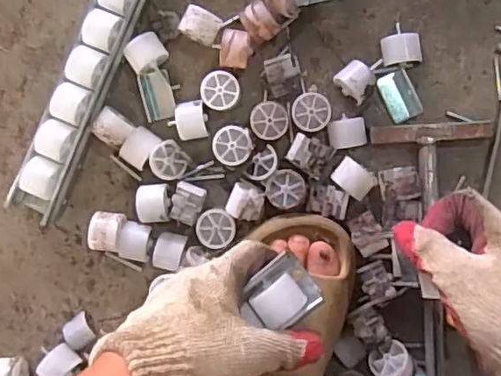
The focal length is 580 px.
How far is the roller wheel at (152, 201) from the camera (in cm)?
53.5
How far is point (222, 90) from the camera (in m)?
0.519
